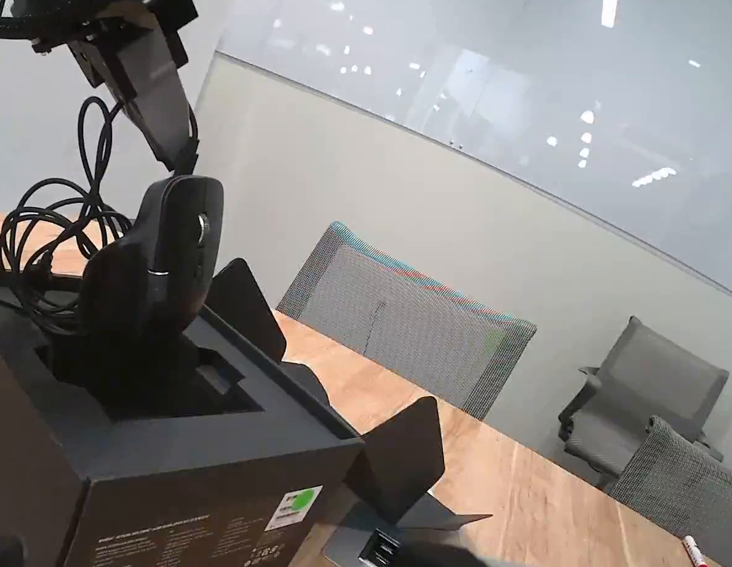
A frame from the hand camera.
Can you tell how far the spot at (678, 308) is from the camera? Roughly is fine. About 2.6m.
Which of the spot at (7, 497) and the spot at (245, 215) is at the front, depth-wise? The spot at (7, 497) is in front.
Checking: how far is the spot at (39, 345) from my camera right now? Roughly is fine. About 0.3m.
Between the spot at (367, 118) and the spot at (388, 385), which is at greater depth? I think the spot at (367, 118).
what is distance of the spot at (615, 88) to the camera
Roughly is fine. 2.6m.
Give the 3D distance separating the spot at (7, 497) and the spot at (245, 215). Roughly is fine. Close to 2.8m.
